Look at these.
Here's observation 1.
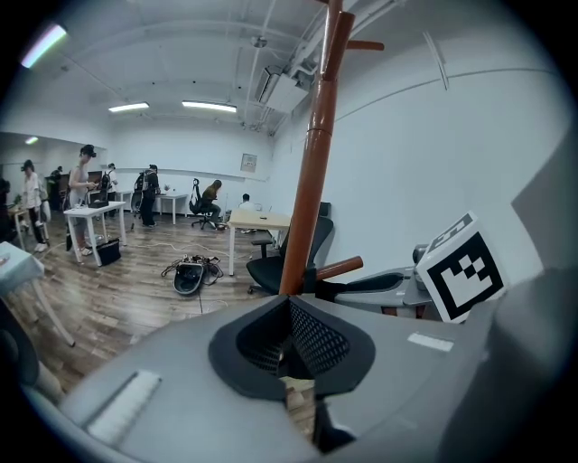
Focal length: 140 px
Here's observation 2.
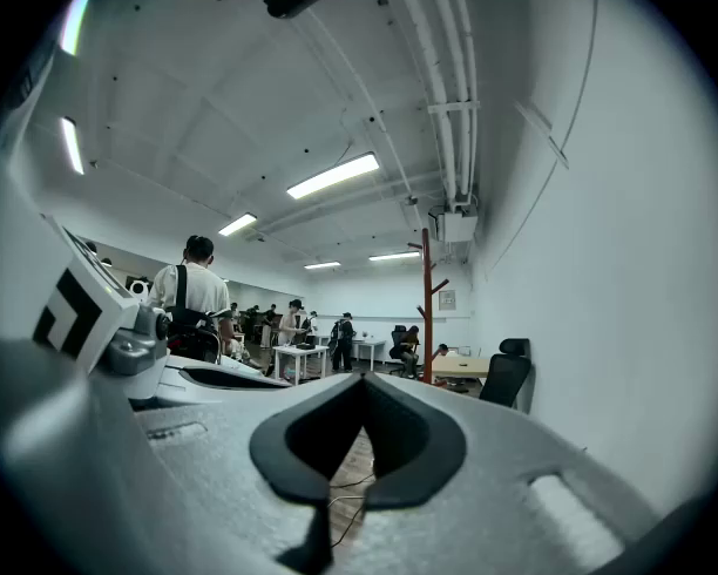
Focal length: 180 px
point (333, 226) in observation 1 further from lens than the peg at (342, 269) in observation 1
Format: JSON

{"estimate": true}

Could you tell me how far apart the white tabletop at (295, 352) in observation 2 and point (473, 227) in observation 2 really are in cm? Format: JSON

{"estimate_cm": 363.8}

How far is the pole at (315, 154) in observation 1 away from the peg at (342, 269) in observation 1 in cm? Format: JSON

{"estimate_cm": 14.8}

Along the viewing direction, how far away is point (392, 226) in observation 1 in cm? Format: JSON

{"estimate_cm": 80.9}

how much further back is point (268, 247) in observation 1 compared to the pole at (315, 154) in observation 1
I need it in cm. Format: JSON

{"estimate_cm": 279.0}

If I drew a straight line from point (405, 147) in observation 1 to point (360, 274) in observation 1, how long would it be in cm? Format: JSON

{"estimate_cm": 101.5}

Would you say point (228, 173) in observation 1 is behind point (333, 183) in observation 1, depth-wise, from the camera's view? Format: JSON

{"estimate": true}

